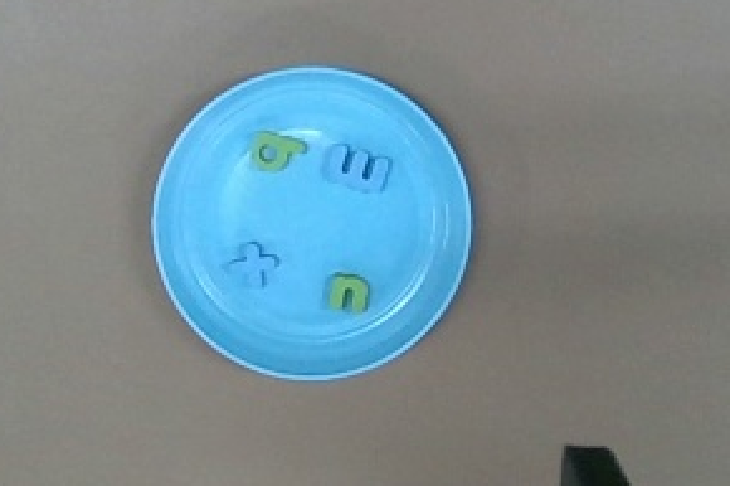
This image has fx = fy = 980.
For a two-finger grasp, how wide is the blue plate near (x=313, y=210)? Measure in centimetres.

The true width of the blue plate near (x=313, y=210) is 19.8 cm.

